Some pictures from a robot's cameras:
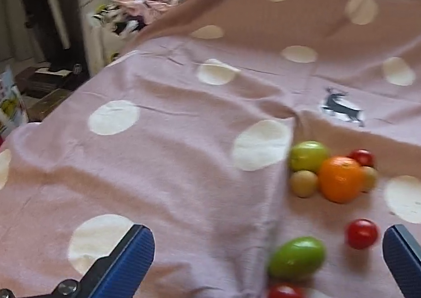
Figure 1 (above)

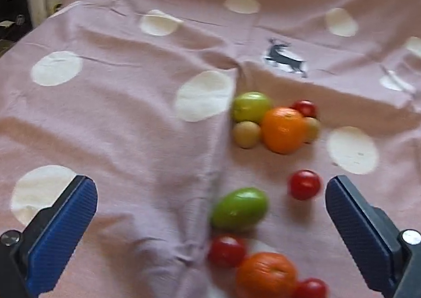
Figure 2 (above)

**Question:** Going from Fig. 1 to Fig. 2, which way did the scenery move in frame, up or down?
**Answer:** up

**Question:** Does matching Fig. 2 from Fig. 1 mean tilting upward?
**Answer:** no

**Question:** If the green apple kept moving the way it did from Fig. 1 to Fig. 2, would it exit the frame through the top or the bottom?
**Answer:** the top

